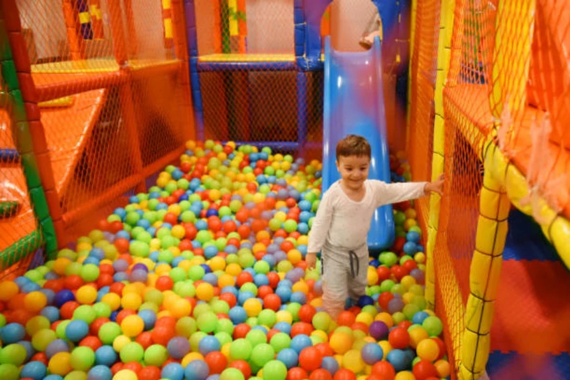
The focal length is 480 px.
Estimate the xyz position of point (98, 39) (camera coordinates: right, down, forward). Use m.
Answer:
(-1.94, -1.57, 4.96)

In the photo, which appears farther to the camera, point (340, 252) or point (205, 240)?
point (205, 240)

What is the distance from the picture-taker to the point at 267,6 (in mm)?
6348

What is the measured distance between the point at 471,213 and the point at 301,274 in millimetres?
971

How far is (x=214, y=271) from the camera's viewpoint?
279 centimetres

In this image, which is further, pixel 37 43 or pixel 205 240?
pixel 37 43

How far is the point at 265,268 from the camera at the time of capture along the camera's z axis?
276 cm

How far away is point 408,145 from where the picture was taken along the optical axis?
168 inches

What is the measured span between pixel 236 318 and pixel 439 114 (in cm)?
133

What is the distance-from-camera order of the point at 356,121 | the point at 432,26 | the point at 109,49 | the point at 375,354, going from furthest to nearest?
the point at 109,49 → the point at 356,121 → the point at 432,26 → the point at 375,354

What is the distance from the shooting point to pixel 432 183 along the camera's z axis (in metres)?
2.02

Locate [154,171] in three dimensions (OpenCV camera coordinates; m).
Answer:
(-1.09, -0.16, 3.99)

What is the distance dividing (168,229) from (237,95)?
253 cm

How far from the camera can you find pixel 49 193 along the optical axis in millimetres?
2615

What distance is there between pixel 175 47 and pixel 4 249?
8.84 ft

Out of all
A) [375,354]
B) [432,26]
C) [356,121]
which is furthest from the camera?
[356,121]

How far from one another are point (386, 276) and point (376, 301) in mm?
233

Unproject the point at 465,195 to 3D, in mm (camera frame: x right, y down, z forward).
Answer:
(895, 27, 2365)

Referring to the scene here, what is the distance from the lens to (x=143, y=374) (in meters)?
1.90

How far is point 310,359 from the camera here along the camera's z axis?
1.94 m

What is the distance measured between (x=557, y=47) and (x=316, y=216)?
1.31 m

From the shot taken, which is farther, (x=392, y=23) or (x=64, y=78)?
(x=392, y=23)

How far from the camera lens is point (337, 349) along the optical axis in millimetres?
2082
